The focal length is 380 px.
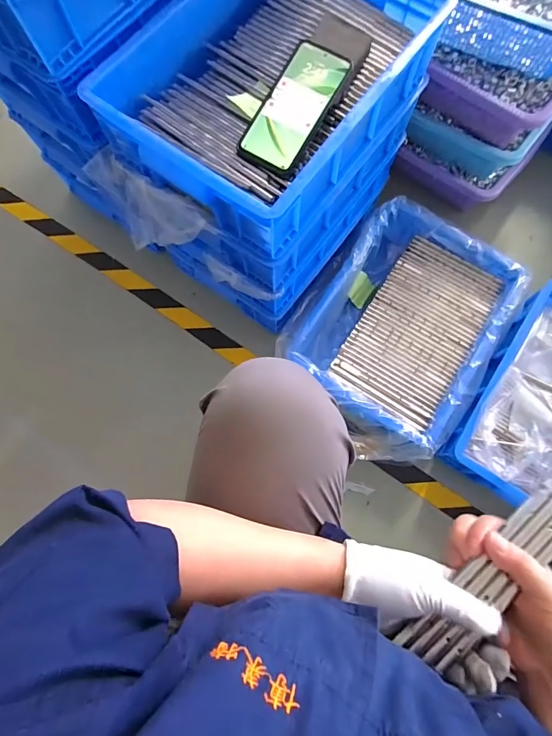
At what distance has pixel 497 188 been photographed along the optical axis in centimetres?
79.1

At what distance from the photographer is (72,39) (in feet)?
1.483

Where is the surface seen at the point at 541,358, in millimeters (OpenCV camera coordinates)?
(512, -18, 726)

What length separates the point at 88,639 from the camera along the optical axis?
6.07 inches

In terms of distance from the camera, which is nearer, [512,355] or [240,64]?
[240,64]

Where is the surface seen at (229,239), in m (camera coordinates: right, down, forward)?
(-0.065, -0.179, 0.523)

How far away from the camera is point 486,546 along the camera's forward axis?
28.5 centimetres

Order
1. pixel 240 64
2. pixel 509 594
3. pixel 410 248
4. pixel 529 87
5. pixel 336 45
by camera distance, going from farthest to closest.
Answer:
1. pixel 410 248
2. pixel 529 87
3. pixel 240 64
4. pixel 336 45
5. pixel 509 594

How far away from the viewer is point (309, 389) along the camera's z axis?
364mm

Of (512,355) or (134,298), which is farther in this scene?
(134,298)

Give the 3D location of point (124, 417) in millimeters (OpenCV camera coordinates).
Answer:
(-305, 99, 757)

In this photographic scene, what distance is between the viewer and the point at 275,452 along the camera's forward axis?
34.3 cm

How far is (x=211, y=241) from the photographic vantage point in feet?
1.927

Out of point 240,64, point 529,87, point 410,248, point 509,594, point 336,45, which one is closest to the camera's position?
point 509,594

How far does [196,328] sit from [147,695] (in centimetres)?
72.6

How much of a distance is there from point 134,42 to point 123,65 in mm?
33

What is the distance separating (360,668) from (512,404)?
655 millimetres

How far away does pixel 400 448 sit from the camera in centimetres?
68.8

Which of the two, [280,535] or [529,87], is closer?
[280,535]

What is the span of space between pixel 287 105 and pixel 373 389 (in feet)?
1.559

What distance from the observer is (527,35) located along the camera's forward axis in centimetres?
59.9

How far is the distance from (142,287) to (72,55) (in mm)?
434

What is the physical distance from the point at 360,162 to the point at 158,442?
628mm
